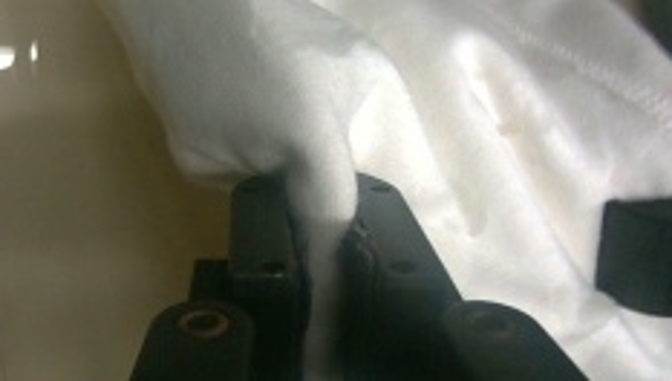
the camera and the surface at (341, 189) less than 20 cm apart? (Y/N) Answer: Y.
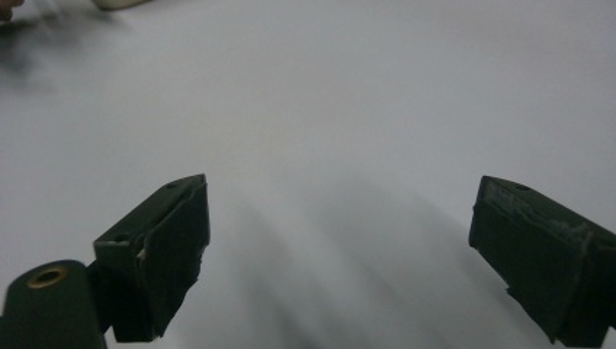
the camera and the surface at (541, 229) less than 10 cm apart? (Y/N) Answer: Y.
